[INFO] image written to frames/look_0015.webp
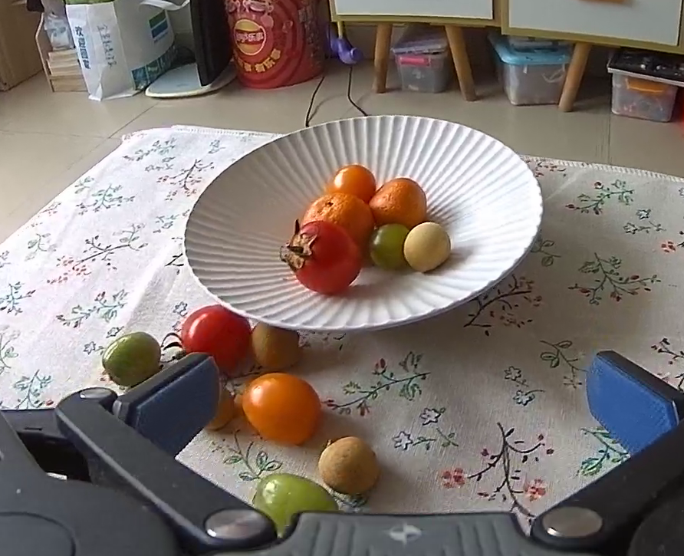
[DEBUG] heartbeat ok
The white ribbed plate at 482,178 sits 35.0 centimeters from the camera.
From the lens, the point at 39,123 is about 156.2 centimeters away.
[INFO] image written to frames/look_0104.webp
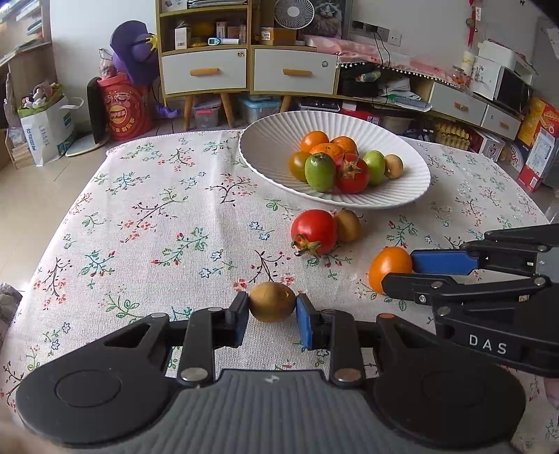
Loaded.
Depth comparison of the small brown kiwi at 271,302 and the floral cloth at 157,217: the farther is the floral cloth.
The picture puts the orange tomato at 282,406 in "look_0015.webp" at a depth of 25.2 centimeters.
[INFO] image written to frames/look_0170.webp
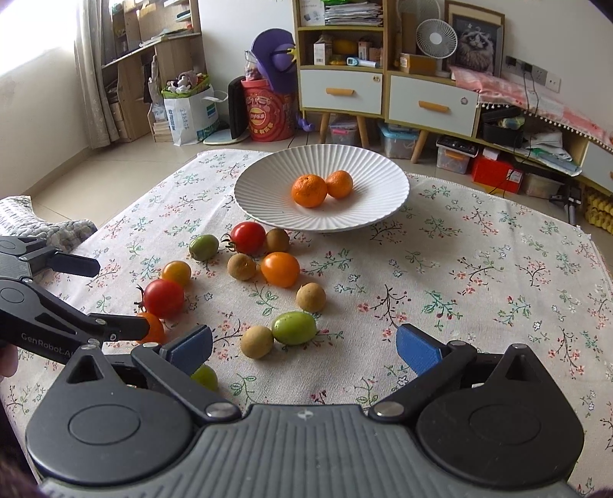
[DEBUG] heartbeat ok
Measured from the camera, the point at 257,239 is 29.4 centimeters away.
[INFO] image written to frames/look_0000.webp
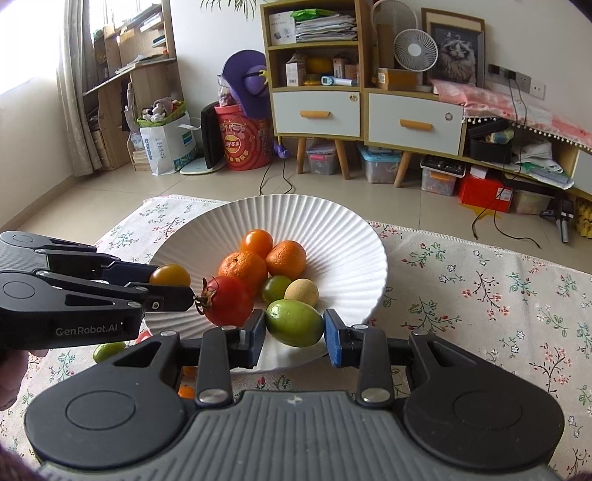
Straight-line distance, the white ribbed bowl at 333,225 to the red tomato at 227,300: 13.2 centimeters.
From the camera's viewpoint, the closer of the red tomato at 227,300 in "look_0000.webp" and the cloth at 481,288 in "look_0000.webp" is the red tomato.
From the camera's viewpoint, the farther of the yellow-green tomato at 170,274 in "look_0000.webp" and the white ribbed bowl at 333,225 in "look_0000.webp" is the white ribbed bowl.
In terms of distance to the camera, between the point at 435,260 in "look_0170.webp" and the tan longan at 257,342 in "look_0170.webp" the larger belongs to the point at 435,260 in "look_0170.webp".
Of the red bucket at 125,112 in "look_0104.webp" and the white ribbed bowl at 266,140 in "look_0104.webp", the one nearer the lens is the white ribbed bowl.
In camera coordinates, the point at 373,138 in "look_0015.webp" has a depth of 40.1 centimeters.
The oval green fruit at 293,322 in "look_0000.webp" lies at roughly 13.3 centimeters from the camera.
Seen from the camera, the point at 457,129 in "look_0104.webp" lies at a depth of 118.5 centimeters.
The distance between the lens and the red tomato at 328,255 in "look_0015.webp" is 29.0 centimeters.
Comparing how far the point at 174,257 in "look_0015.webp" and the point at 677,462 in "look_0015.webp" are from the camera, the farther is the point at 174,257 in "look_0015.webp".
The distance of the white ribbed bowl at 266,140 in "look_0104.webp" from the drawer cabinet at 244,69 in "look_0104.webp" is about 87.9 centimeters.
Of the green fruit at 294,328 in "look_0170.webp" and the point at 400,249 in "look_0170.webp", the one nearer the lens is the green fruit at 294,328 in "look_0170.webp".
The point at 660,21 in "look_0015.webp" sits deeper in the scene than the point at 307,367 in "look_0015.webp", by 61.5 centimeters.
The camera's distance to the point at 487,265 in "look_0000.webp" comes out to 24.7 centimeters.
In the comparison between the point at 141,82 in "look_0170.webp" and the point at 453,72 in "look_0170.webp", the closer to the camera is the point at 453,72 in "look_0170.webp".
